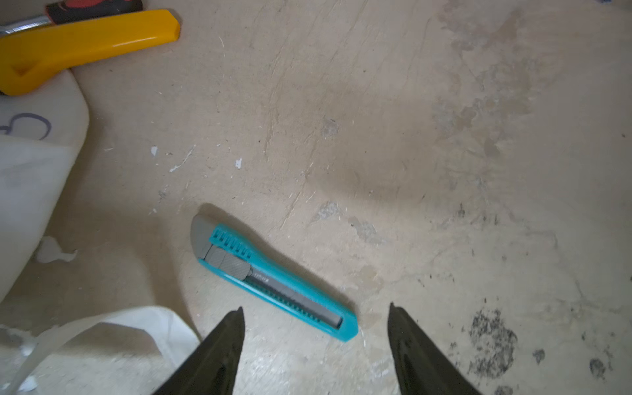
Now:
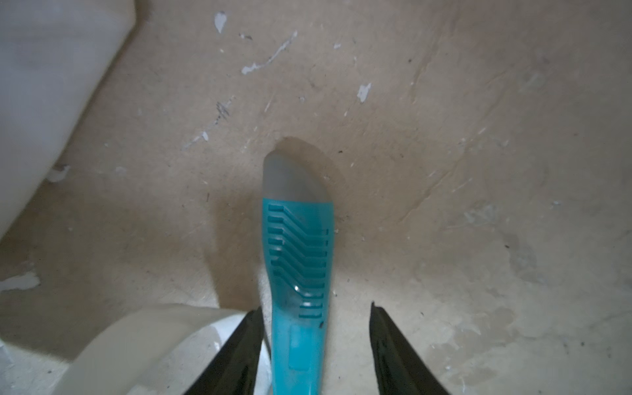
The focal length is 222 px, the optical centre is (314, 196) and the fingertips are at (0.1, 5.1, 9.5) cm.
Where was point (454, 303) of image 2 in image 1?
[332, 271]
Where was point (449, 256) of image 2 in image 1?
[318, 241]
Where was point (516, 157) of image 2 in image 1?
[337, 173]
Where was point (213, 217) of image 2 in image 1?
[166, 256]
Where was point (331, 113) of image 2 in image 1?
[223, 178]
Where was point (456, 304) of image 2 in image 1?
[333, 271]
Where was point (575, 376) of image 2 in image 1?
[437, 301]
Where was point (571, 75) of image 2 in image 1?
[350, 123]
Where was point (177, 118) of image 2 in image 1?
[138, 205]
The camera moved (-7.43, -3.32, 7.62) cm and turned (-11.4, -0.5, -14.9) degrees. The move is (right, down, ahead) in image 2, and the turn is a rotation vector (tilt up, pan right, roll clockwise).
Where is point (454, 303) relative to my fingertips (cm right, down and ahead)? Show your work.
Match in image 1: (332, 271)
Lens distortion: small
Corrected for the turn = (332, 271) rotated by (11.4, 0.5, 14.9) degrees = (320, 227)
Parallax in x = 320 - 454 = -134 px
Pixels from centre = 320 - 314 = 6 px
Depth = (focal length * move right - pixels from centre * move ahead) / parallax = (222 * (-7.43) - 6 * 7.62) / (-134) = (-1649.46 - 45.72) / (-134) = -1695.18 / (-134) = 12.7 cm
Right of the camera ~ 8.0 cm
Down from the camera ~ 5.7 cm
From the fingertips = (right, down, depth) - fingertips = (8.0, 5.7, 12.7) - (0.1, 5.1, 9.5) = (7.9, 0.6, 3.2) cm
Would closing now pinch that exact spot? no
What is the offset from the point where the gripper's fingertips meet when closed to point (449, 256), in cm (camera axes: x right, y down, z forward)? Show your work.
Match in image 1: (318, 241)
Lens distortion: small
Corrected for the turn = (318, 241) rotated by (11.4, 0.5, 14.9) degrees = (314, 196)
Parallax in x = 314 - 449 = -135 px
Pixels from centre = 314 - 314 = 0 px
Depth = (focal length * move right - pixels from centre * move ahead) / parallax = (222 * (-7.43) - 0 * 7.62) / (-135) = (-1649.46 - 0) / (-135) = -1649.46 / (-135) = 12.2 cm
Right of the camera ~ 7.4 cm
Down from the camera ~ 3.1 cm
From the fingertips = (right, down, depth) - fingertips = (7.4, 3.1, 12.2) - (0.1, 5.1, 9.5) = (7.3, -2.0, 2.7) cm
Would closing now pinch that exact spot? no
